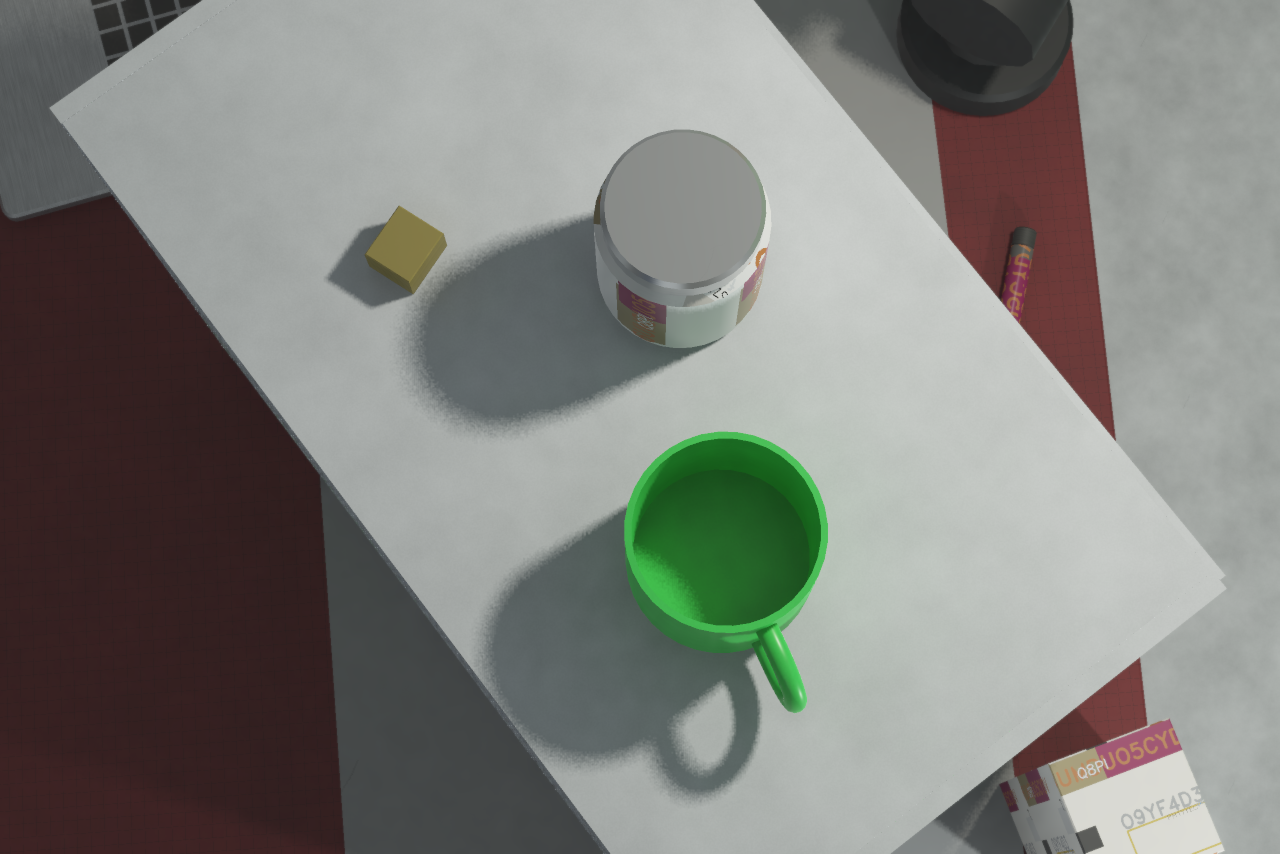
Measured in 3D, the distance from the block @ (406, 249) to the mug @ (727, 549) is 0.2 meters.
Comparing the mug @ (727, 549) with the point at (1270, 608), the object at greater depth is the point at (1270, 608).
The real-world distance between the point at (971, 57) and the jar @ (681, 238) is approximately 0.6 meters.
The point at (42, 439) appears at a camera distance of 1.6 meters.
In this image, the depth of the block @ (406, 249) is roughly 1.1 meters.
